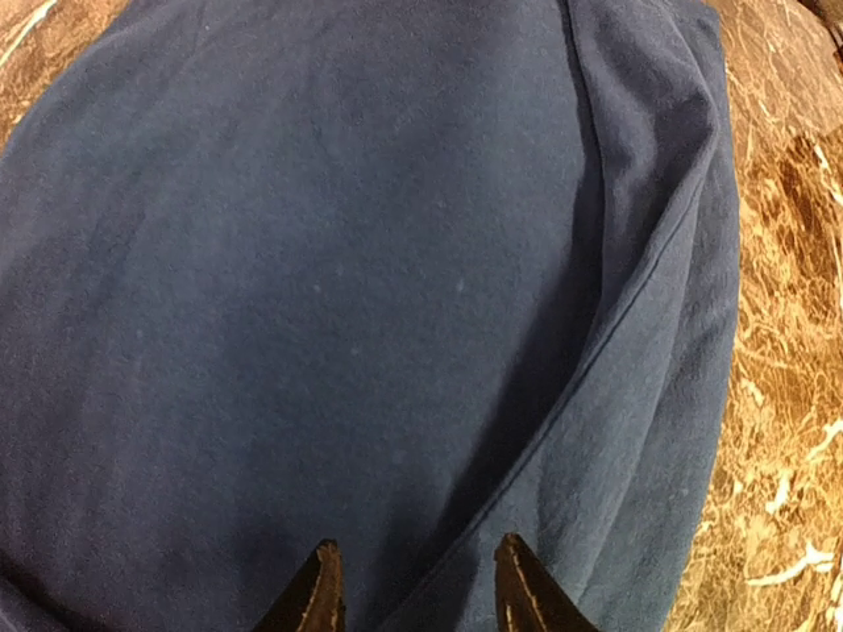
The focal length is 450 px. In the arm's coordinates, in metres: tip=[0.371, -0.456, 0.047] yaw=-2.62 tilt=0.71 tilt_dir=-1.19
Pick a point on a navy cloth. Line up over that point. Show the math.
Navy cloth: pixel (370, 275)
Spot straight below the gripper: (410, 537)
Offset right in the picture: about -0.011 m
Offset up in the picture: about 0.075 m
Picture right, in the arm's axes = (cos(yaw), sin(yaw)) = (cos(-2.62), sin(-2.62)) = (-0.867, -0.498)
Picture up, in the arm's axes = (-sin(yaw), cos(yaw)) = (0.498, -0.867)
Move = offset right * picture right + offset up * picture up = -0.011 * (-0.867, -0.498) + 0.075 * (0.498, -0.867) = (0.047, -0.060) m
New position = tip + move = (0.371, -0.456) + (0.047, -0.060) = (0.418, -0.516) m
Distance to move = sqrt(0.047^2 + (-0.060)^2) = 0.076 m
Already lined up (within 0.02 m)? 0.076 >= 0.02, so no
